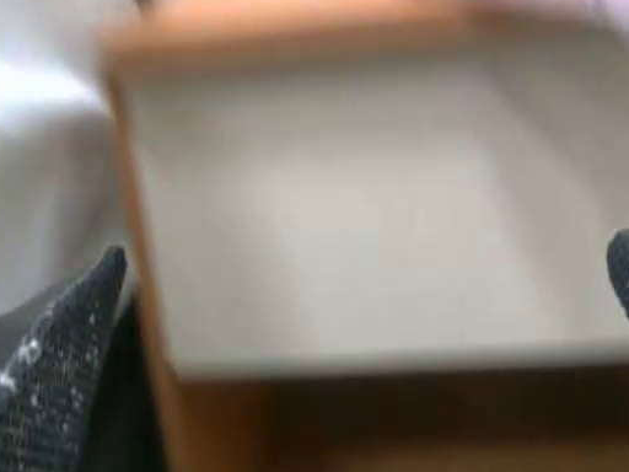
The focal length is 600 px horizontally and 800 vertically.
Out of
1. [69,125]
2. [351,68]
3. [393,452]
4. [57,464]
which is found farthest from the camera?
[393,452]

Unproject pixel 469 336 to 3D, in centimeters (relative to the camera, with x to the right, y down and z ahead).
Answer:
(9.4, 4.5, 36.0)

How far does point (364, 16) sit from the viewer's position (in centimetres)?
29.8

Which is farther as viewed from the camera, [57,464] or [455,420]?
[455,420]

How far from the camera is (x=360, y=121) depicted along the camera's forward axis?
0.33 m

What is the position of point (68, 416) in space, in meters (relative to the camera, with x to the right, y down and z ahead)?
(-0.040, 0.022, 0.099)

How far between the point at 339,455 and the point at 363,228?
33.3 cm

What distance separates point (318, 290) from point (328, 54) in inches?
4.26

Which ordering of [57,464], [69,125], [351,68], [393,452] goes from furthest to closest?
[393,452]
[69,125]
[351,68]
[57,464]

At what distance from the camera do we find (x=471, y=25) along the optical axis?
0.30 m

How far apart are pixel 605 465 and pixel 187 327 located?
1.420ft

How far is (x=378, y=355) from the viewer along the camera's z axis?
372 mm

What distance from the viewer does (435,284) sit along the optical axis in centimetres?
35.2

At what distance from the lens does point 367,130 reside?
0.33 meters

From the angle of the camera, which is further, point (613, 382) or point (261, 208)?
point (613, 382)

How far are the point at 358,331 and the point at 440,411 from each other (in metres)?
0.33

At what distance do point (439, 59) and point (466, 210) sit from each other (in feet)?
0.22

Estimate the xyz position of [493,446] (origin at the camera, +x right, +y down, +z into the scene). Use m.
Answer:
(0.183, 0.162, 0.615)

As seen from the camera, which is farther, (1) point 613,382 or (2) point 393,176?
(1) point 613,382

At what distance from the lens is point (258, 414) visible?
0.61 metres

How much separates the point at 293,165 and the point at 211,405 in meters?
0.20

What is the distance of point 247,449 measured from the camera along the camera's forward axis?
56.4cm

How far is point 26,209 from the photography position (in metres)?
0.36
